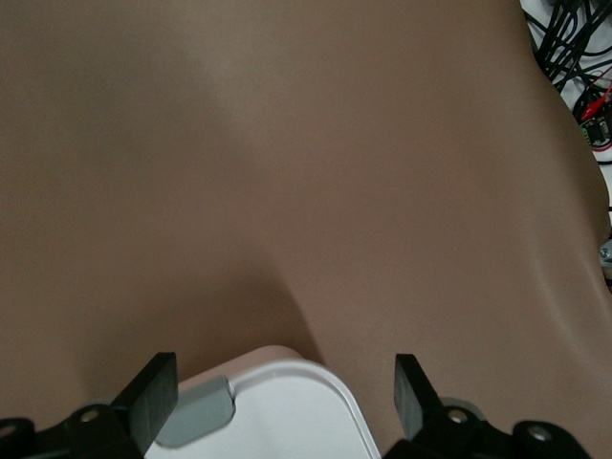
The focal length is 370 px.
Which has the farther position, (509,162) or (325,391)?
(509,162)

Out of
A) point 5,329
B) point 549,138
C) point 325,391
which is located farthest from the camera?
point 549,138

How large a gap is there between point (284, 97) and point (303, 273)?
0.678 ft

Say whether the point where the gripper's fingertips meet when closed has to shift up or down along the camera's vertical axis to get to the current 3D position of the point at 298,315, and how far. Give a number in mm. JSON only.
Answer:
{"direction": "down", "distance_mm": 34}

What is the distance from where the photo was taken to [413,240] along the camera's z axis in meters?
0.446

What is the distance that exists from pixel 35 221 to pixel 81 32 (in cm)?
21.8

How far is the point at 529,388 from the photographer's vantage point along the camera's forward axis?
46.3 cm

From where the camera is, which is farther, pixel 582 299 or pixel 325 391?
pixel 582 299

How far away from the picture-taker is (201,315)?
43.1cm

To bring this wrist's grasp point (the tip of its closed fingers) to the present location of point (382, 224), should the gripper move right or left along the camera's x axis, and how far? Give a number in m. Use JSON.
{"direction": "right", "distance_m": 0.099}

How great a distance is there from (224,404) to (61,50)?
41.7cm

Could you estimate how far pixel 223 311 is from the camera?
43.2 cm

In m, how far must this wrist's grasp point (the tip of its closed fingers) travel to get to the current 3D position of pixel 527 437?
0.097

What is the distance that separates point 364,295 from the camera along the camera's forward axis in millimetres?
444

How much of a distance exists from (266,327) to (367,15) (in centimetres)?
38.7

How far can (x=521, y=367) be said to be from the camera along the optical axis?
0.461 meters

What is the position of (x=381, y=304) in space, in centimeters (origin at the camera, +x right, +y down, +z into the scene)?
(8.7, 8.5, 44.6)

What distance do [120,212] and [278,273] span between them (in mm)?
193

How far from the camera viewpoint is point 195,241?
16.84 inches

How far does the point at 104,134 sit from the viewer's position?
16.41 inches

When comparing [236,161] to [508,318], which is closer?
[236,161]

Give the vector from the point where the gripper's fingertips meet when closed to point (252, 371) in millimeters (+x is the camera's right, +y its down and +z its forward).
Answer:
(-33, 43, 119)

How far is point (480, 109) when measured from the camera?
1.468ft

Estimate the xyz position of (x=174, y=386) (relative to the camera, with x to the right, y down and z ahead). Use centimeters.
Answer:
(-5.5, 6.3, 15.1)

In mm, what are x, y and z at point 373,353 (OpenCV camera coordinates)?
(78, 145, 447)

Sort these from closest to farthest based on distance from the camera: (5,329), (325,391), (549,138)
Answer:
1. (325,391)
2. (5,329)
3. (549,138)

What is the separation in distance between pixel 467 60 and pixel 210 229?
0.367m
